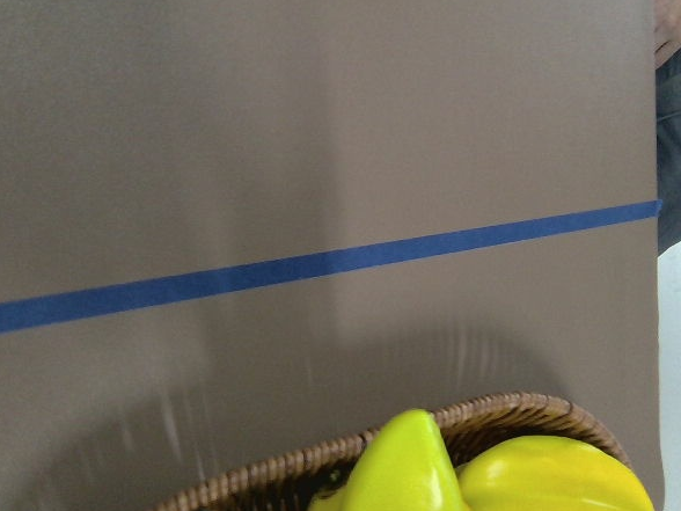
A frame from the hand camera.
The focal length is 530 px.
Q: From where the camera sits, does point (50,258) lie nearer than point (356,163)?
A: Yes.
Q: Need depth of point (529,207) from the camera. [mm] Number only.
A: 276
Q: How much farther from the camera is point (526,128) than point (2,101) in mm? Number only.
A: 98
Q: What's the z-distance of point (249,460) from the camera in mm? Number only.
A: 217
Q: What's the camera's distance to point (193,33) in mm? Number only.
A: 197
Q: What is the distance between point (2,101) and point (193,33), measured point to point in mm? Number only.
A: 68
